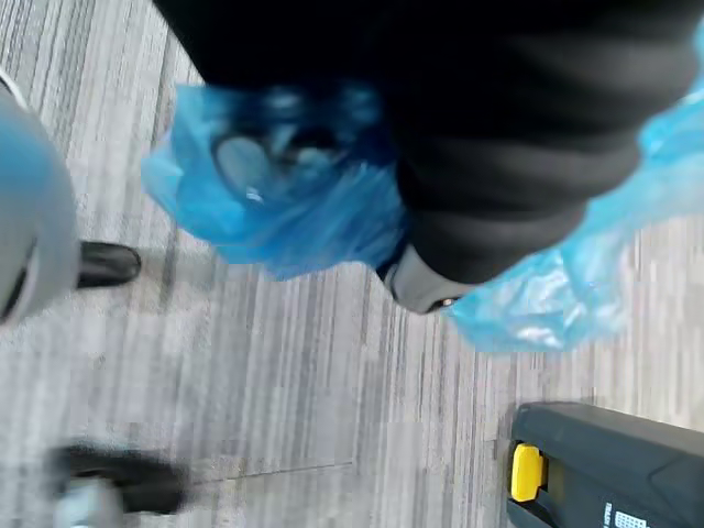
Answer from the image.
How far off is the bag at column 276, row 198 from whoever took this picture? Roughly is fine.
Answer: about 8 cm
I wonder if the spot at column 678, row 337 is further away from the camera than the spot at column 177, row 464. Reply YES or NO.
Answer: YES
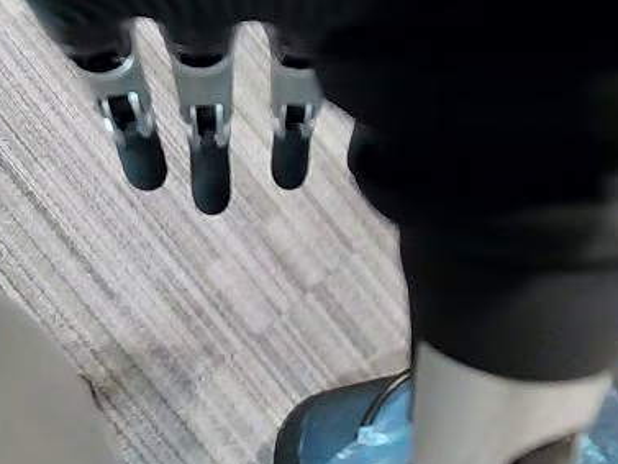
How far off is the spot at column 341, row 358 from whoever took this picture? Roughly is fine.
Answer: about 64 cm
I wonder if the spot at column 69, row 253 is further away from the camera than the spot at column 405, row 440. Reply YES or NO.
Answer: YES
